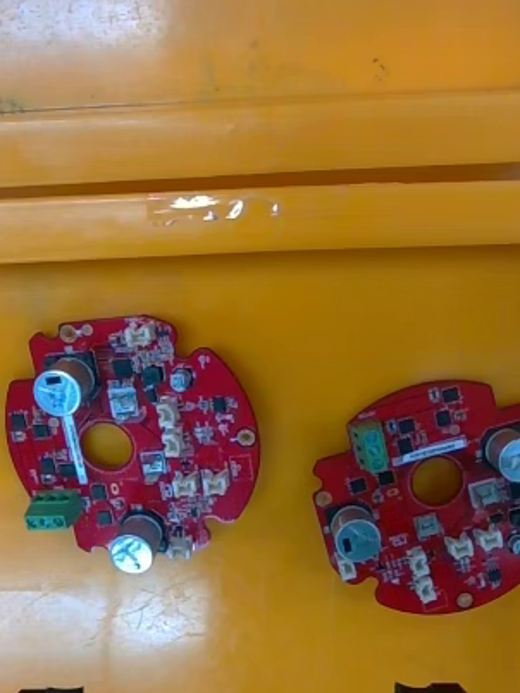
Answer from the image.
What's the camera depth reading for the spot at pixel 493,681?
Approximately 0.291m.
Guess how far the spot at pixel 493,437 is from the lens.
The camera is 0.245m from the spot at pixel 493,437.
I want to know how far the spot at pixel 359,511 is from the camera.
It's 0.245m away.
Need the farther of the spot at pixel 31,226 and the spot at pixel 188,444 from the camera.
The spot at pixel 188,444 is further away.
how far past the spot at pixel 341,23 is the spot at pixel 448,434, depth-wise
Close to 0.035m.
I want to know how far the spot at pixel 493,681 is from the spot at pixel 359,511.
About 0.120m apart.
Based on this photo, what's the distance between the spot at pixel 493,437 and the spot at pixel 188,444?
Somewhere around 0.110m.
